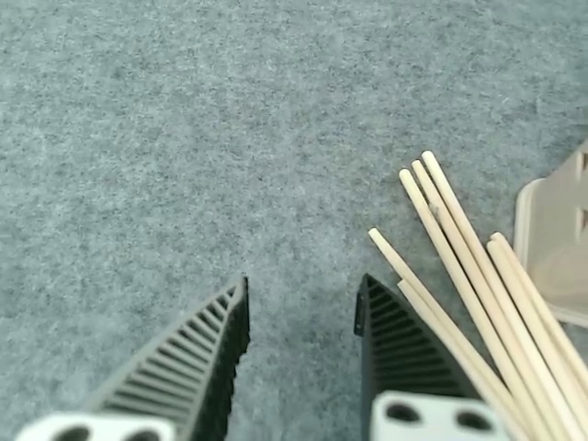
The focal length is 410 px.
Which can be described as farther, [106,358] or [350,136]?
[350,136]

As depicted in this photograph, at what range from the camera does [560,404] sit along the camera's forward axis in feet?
0.523

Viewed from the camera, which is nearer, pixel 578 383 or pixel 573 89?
pixel 578 383

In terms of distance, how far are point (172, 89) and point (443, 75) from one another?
15.7 centimetres

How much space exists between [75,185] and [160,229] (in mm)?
52

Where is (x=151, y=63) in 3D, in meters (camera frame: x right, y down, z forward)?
(-0.082, -0.093, 0.243)

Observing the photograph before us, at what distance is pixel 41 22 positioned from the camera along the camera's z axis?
0.254 meters

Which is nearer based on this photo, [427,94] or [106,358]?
[106,358]

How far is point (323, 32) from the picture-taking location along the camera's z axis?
258 mm

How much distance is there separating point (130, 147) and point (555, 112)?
0.769 ft

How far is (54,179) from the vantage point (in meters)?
0.213

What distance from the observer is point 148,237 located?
0.201 meters

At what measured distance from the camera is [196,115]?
0.232m

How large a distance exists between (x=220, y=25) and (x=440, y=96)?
0.139m

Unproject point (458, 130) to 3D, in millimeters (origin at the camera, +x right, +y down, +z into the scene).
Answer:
(91, -50, 227)

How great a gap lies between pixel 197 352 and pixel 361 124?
168mm

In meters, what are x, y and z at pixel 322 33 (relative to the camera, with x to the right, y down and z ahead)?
(0.019, -0.117, 0.258)

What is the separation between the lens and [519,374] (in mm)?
165

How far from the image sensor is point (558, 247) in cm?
17.1

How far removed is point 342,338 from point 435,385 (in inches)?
4.00

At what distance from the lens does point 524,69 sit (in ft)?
0.803
